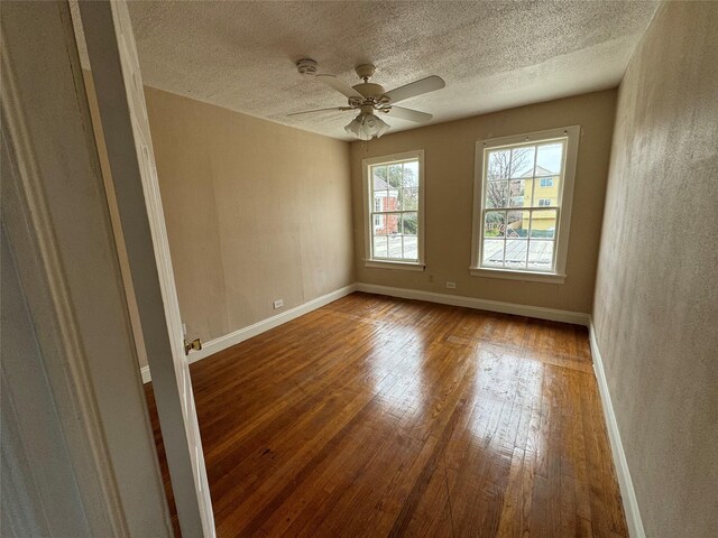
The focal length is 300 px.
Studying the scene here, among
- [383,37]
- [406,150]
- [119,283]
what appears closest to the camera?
[119,283]

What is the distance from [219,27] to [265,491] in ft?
8.53

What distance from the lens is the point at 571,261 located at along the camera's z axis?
11.2ft

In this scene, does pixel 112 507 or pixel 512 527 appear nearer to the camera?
pixel 112 507

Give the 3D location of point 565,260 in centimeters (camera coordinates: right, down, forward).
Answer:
(237, -10, 346)

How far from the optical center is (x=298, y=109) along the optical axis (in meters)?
3.18

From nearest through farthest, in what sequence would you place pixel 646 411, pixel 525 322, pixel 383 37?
pixel 646 411 < pixel 383 37 < pixel 525 322

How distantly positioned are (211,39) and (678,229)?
8.57 ft

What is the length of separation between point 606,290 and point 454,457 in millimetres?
1959

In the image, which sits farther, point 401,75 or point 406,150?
point 406,150

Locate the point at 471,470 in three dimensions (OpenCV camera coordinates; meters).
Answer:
(0.62, 1.10, 1.65)

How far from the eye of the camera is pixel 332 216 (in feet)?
15.3

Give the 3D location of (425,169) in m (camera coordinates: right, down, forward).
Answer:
(0.94, -1.39, 4.22)

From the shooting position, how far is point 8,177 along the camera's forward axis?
39cm

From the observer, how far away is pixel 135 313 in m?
2.39

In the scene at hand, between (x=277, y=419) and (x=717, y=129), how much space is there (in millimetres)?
2519

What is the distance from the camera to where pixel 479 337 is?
10.7 ft

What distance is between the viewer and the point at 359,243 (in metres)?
5.16

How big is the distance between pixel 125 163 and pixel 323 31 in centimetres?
187

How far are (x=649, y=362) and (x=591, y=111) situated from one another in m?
2.87

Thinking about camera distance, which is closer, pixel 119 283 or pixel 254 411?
pixel 119 283

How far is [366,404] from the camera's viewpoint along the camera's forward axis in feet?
7.28

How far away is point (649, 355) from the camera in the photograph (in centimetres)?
138
